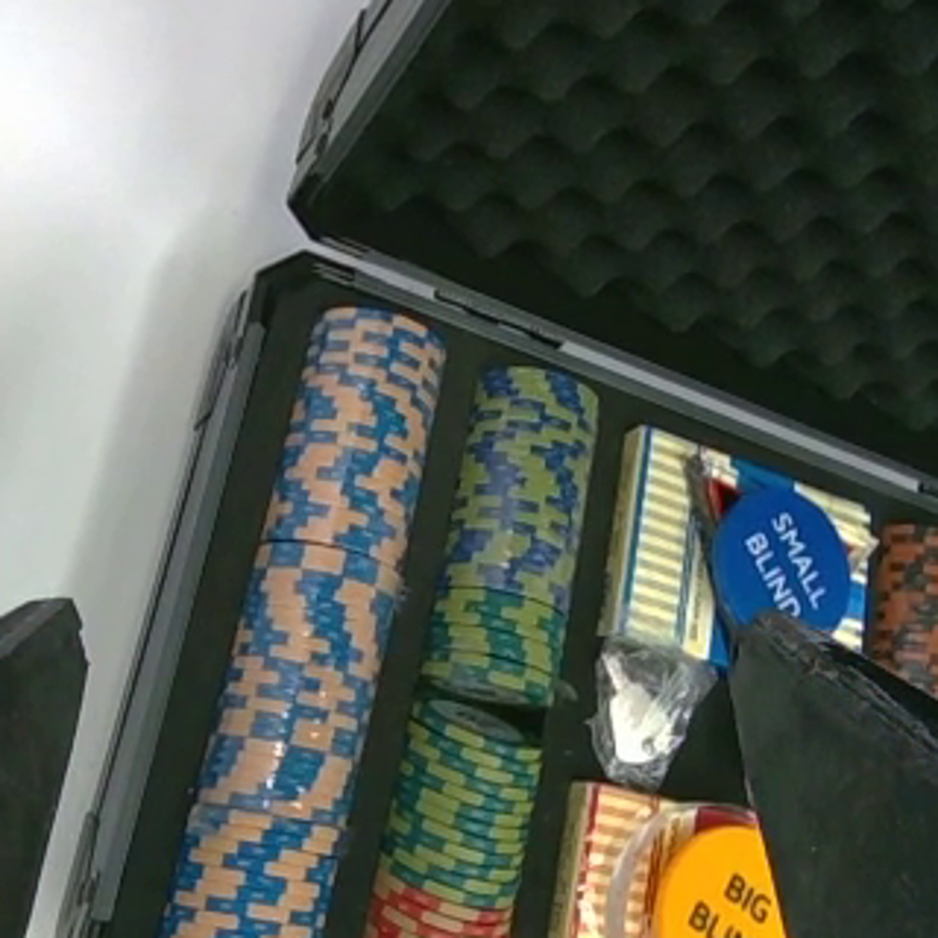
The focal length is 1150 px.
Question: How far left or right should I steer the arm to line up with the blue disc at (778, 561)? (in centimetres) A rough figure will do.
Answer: 11 centimetres to the right, roughly.

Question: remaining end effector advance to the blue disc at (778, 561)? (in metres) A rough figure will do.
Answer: 0.12 metres or so.

